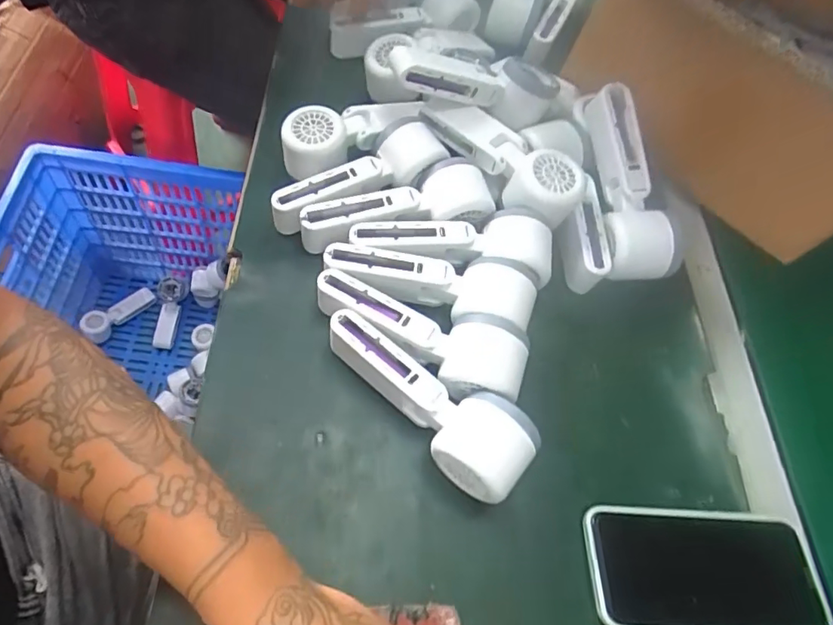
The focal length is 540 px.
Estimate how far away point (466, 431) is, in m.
0.360
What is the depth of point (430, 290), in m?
0.403
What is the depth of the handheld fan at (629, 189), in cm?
46.6
